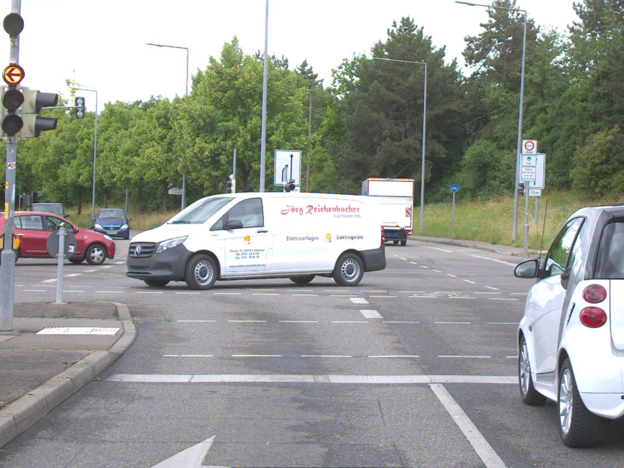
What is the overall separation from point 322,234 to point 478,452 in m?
18.0

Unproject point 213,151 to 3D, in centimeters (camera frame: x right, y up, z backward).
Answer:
(-500, 418, -6815)

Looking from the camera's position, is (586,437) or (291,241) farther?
(291,241)

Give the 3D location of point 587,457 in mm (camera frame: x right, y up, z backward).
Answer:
(1703, -1371, -8250)

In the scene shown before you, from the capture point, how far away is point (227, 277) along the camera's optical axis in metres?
25.2

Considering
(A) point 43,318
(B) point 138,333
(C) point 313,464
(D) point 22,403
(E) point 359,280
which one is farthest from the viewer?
(E) point 359,280

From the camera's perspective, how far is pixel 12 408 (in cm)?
904

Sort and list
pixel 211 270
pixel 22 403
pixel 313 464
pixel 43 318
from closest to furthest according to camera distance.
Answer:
pixel 313 464
pixel 22 403
pixel 43 318
pixel 211 270

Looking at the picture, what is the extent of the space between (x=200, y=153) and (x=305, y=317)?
181 feet

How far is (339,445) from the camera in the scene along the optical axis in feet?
28.3

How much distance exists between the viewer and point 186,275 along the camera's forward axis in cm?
2494

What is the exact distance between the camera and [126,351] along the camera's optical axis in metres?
13.9

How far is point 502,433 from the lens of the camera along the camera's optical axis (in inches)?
358

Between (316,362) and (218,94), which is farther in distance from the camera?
(218,94)

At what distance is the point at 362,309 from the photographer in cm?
2025

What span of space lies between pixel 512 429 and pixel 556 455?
99 cm

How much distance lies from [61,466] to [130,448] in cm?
63

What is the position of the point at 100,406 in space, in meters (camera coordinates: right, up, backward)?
(-1.62, -1.31, -10.23)

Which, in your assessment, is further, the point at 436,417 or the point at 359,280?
the point at 359,280

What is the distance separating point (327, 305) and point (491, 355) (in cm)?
720

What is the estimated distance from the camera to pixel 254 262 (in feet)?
83.7

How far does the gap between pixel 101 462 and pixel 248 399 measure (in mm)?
2813

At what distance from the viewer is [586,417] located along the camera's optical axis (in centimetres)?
813
